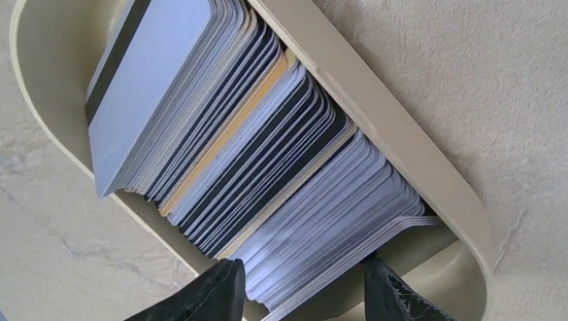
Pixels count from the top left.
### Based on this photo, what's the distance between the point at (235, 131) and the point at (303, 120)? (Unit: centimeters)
2.4

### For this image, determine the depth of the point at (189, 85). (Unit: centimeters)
14.4

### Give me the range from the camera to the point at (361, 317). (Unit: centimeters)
19.5

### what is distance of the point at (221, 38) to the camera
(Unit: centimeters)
13.5

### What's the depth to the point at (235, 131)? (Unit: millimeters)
148

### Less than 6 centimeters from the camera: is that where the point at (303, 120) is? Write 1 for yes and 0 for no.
0

